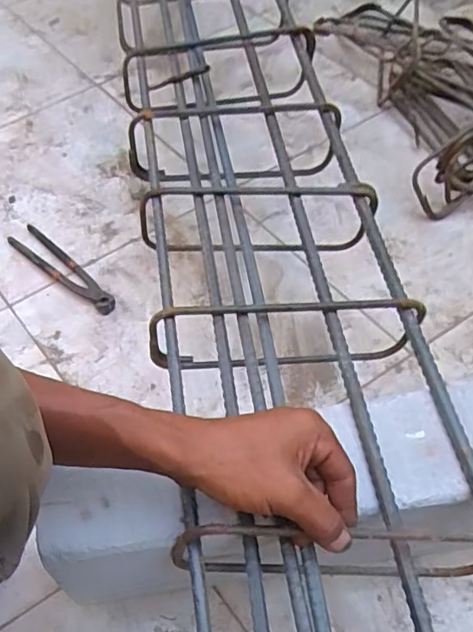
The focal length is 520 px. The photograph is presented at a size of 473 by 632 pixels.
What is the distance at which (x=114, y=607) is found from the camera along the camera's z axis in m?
0.493

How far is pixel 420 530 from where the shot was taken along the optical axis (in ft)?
1.203

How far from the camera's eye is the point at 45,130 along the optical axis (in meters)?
0.992

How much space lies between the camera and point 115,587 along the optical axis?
1.497ft

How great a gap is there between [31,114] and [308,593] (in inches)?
38.26

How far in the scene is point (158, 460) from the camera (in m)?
0.320

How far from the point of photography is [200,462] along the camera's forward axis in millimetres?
320

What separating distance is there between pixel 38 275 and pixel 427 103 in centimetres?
76.3

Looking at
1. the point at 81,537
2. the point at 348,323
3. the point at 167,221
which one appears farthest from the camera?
the point at 167,221

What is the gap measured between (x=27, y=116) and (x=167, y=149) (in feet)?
0.892

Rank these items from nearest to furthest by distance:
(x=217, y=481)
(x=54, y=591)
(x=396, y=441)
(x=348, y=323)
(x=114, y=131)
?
(x=217, y=481) < (x=396, y=441) < (x=54, y=591) < (x=348, y=323) < (x=114, y=131)

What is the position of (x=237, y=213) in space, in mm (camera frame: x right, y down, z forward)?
(-7, -102, 623)

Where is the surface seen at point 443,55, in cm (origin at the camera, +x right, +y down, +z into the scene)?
(35.3, -44.5, 119.4)

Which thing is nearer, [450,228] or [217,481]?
[217,481]

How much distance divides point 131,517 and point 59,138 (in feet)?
2.638

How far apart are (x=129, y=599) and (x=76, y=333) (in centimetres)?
37.1

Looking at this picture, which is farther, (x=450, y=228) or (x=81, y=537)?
(x=450, y=228)

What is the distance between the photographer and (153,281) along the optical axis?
789mm

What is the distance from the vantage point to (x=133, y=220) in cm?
87.6

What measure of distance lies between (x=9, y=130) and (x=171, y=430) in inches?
33.53

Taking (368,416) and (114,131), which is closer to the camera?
(368,416)

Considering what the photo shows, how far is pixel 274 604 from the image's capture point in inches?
20.46

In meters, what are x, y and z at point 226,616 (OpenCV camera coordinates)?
(-0.009, 0.319, 0.511)
